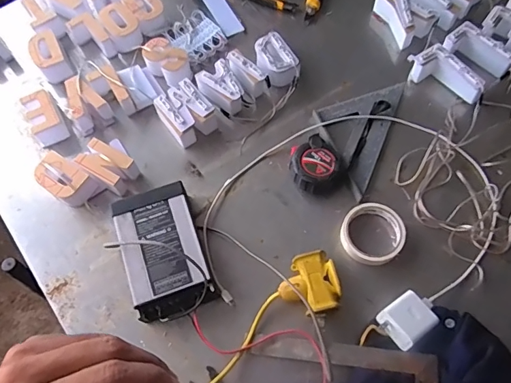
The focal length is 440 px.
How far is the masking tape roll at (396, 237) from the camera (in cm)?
65.1
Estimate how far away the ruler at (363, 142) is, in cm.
73.9
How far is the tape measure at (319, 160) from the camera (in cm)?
69.4
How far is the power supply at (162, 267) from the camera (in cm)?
64.0
